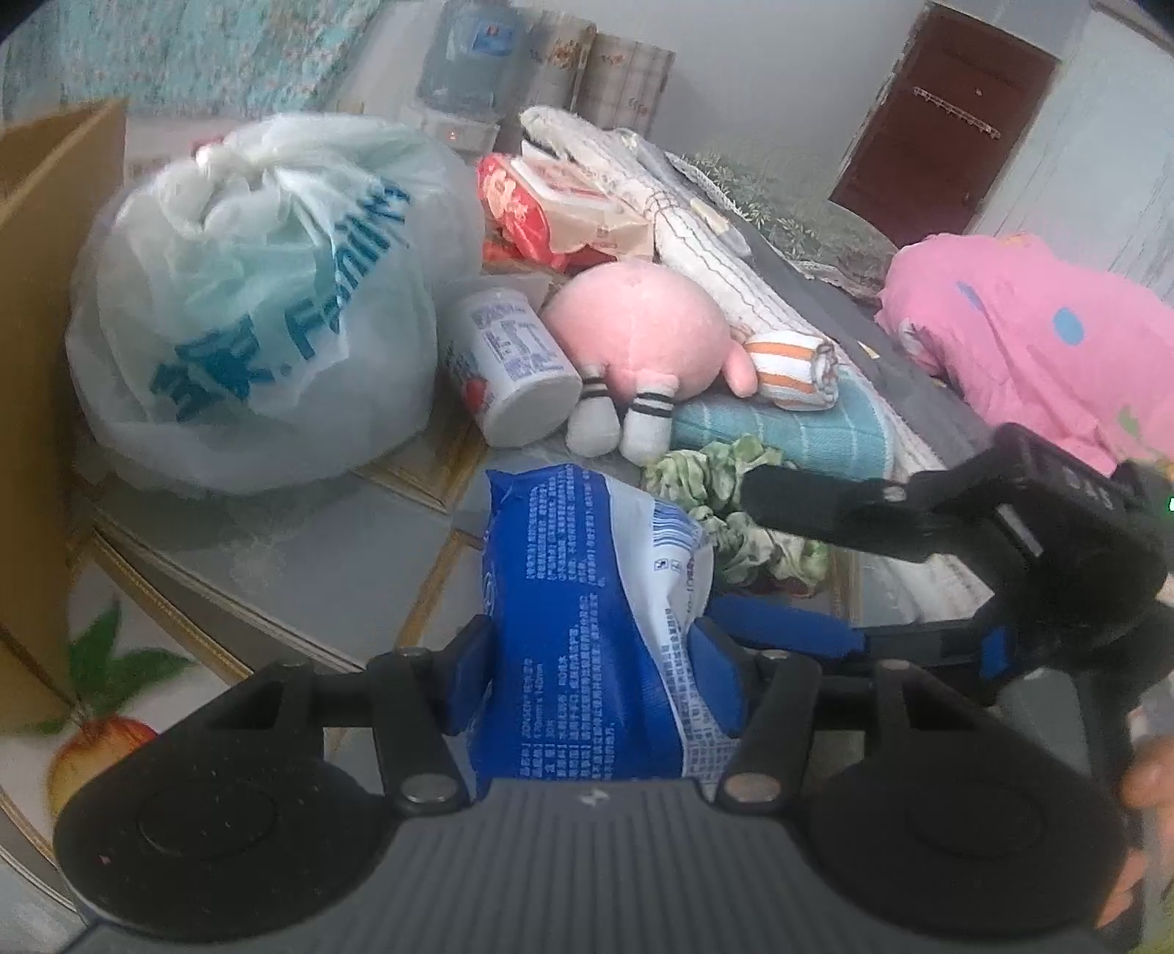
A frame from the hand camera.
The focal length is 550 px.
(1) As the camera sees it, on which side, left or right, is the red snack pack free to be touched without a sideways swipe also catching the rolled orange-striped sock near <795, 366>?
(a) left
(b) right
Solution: a
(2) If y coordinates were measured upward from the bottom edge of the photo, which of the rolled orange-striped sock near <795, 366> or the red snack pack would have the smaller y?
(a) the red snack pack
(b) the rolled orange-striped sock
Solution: b
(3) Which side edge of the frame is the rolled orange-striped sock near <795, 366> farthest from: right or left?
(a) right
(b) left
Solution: b
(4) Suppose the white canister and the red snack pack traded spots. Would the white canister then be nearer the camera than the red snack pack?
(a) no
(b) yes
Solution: a
